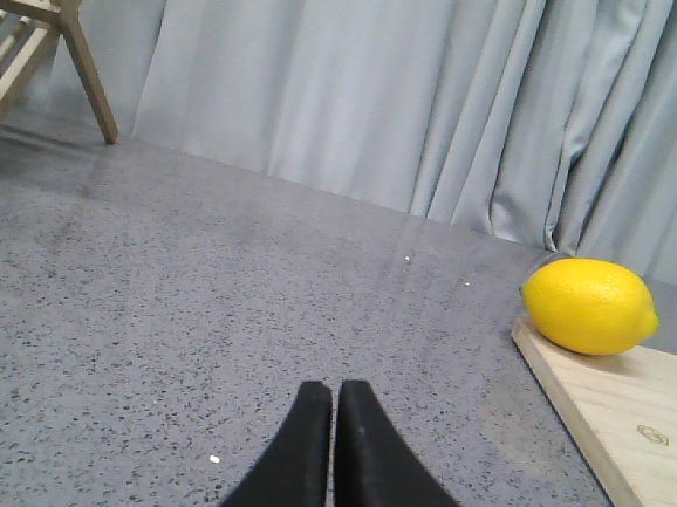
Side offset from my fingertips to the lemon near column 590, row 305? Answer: Right by 17.1 centimetres.
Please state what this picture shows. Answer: The picture shows a speckled grey surface with a yellow lemon-like object on a light wooden board at the right and a dark gripper at the bottom edge.
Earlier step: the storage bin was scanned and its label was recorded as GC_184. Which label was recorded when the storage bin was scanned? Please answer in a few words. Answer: The label GC_184.
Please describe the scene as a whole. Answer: A speckled grey surface fills most of the view, with pale grey curtains hanging behind it. On the right, a bright yellow object resembling a lemon rests on a light wooden board, while part of a wooden structure is visible at the upper left. The dark tips of a gripper extend into view from the bottom edge.
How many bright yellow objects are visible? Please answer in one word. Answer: One
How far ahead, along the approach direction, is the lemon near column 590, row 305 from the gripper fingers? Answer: 24.7 centimetres.
